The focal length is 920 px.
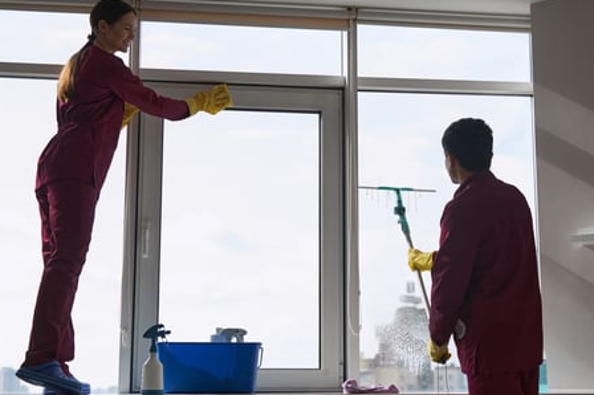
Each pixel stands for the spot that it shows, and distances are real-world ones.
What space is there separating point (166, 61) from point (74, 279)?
1073 mm

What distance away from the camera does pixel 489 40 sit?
402 centimetres

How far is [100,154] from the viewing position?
328cm

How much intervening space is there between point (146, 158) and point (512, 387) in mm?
1769

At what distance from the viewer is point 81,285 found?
362cm

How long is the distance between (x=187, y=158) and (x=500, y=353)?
1625 millimetres

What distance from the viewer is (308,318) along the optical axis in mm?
3731

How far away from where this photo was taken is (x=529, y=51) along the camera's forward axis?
13.2 ft

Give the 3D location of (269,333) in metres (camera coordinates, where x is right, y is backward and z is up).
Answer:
(-0.11, -3.69, -0.54)

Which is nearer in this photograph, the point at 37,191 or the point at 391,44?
the point at 37,191

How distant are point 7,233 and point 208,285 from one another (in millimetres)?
809

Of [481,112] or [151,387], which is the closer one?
[151,387]

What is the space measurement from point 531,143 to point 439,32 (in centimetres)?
63

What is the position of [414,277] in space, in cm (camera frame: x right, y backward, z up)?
(48, -377, -33)

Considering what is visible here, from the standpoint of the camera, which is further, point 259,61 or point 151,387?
point 259,61

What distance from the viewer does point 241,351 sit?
10.8 feet

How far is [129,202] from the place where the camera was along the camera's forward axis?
3670 mm

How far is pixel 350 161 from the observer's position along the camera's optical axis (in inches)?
149

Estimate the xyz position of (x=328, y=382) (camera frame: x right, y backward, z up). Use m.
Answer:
(0.12, -3.66, -0.74)

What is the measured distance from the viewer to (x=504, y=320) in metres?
2.71

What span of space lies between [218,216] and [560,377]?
151 cm
